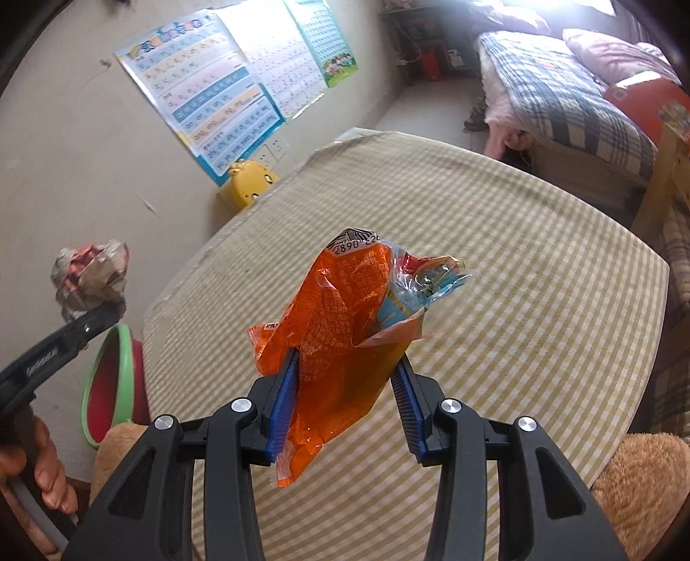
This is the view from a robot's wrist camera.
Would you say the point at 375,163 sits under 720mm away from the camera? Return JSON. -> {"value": true}
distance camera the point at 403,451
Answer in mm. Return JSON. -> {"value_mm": 150}
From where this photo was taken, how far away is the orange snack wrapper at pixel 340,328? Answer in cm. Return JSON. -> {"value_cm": 10}
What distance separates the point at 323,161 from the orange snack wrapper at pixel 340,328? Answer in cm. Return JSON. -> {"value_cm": 35}
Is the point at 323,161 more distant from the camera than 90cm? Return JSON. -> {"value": false}
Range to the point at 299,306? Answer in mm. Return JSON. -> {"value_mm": 113}
